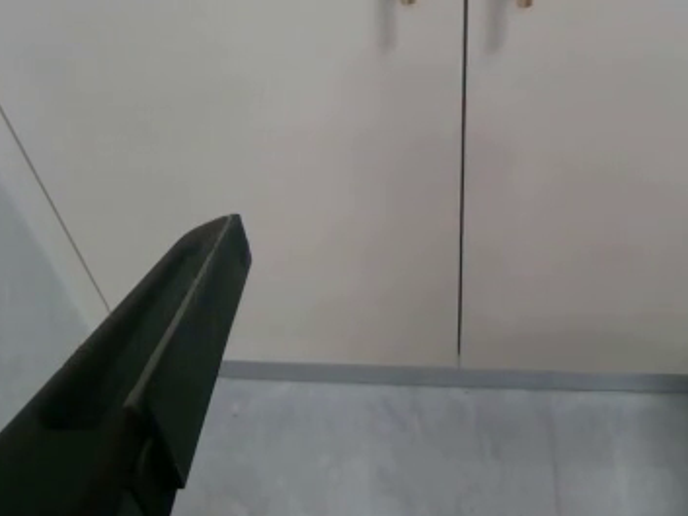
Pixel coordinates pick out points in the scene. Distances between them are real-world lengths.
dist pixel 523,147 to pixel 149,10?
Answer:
31.8 centimetres
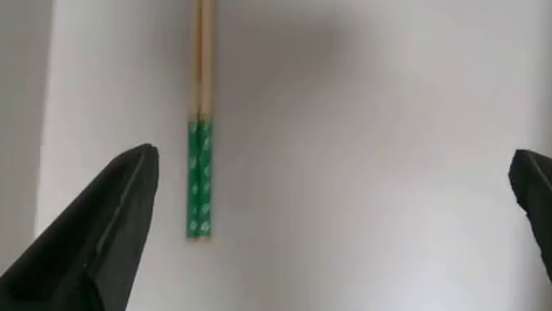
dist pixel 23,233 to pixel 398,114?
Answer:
23.6 centimetres
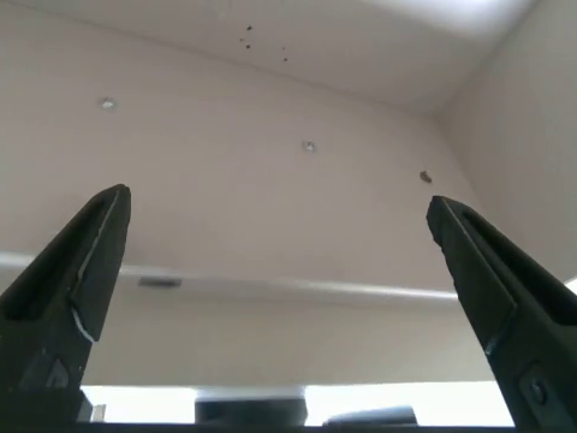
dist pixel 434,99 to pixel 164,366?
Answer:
22.2 centimetres
